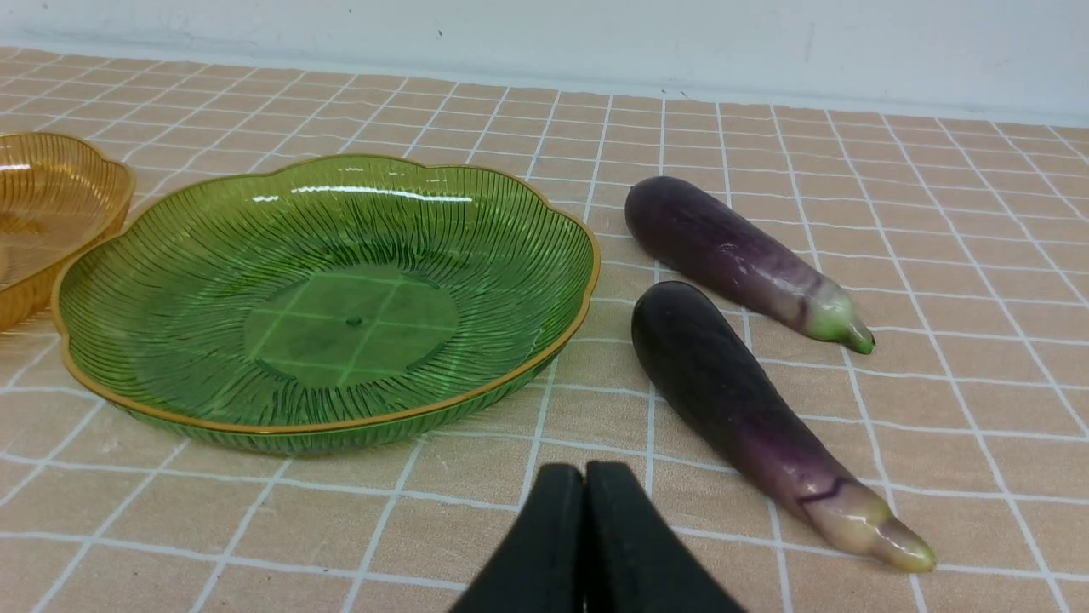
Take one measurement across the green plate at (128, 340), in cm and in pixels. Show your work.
Actual size ≈ 23.4 cm
Edge pixels: (63, 355), (599, 253)
Apparent size = √((599 - 63)² + (355 - 253)²) = 546 px
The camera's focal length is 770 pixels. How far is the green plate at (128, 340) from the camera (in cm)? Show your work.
Depth = focal length × actual size / apparent size = 770 × 23.4 / 546 = 33.0 cm
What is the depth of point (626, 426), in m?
0.34
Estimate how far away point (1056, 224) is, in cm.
52.4
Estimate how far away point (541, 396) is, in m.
0.36
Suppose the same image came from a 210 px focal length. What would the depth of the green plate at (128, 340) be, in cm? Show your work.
Depth = focal length × actual size / apparent size = 210 × 23.4 / 546 = 9.0 cm
